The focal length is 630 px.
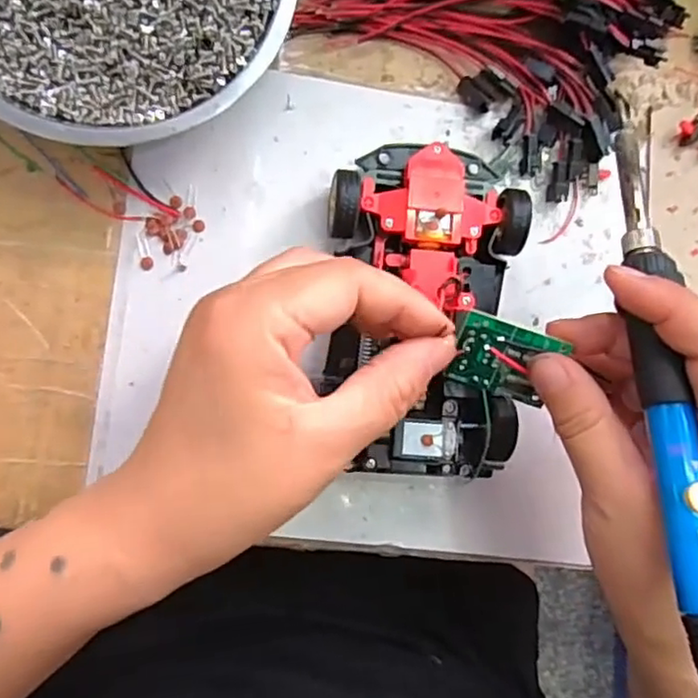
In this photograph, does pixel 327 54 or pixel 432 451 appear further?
pixel 327 54

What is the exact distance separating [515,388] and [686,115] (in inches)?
7.11

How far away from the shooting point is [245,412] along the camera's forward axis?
0.181 metres

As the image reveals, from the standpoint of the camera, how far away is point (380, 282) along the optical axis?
20.0 cm

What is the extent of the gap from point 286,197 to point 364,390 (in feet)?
0.412

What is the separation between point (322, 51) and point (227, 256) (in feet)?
0.345

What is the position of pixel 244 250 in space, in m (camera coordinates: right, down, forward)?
(-0.047, -0.045, 0.287)

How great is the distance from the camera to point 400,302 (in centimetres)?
20.3

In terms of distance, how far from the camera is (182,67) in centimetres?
24.8

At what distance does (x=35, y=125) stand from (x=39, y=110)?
0.011 meters

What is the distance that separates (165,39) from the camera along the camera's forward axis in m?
0.246

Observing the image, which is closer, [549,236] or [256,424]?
[256,424]

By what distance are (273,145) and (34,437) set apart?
0.549ft

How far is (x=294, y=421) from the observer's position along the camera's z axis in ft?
0.626

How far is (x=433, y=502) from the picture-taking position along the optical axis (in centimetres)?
29.4

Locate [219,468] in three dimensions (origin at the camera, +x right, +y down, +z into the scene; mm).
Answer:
(-38, 35, 182)

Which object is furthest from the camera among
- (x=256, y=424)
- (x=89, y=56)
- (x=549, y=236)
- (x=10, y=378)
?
(x=549, y=236)

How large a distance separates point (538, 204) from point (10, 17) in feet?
0.773

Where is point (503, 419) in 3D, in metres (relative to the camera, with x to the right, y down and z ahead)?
(0.067, 0.030, 0.272)

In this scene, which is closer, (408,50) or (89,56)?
(89,56)

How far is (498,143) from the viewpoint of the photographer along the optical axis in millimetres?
299

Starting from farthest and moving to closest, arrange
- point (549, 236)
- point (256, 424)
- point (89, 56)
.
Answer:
point (549, 236), point (89, 56), point (256, 424)

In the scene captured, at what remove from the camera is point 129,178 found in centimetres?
28.0
